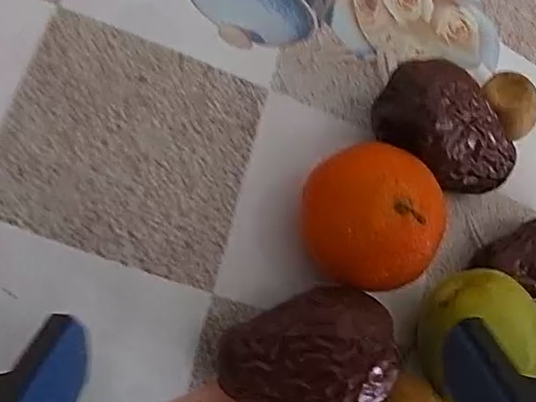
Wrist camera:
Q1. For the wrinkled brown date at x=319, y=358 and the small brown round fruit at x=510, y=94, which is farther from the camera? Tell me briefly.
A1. The small brown round fruit, it's more distant.

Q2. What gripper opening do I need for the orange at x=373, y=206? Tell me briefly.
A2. About 37 millimeters across.

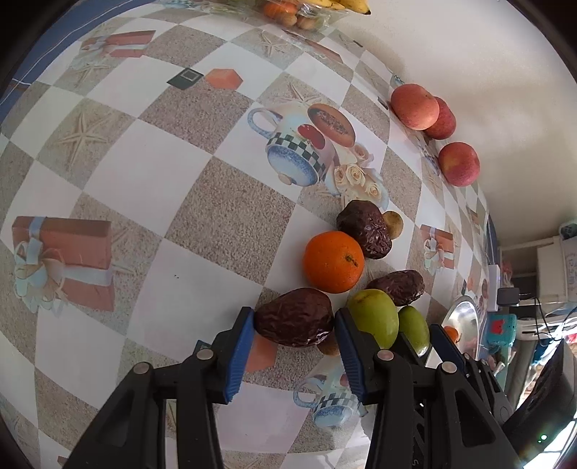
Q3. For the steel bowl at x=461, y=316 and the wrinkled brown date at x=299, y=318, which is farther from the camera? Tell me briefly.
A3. The steel bowl, it's more distant.

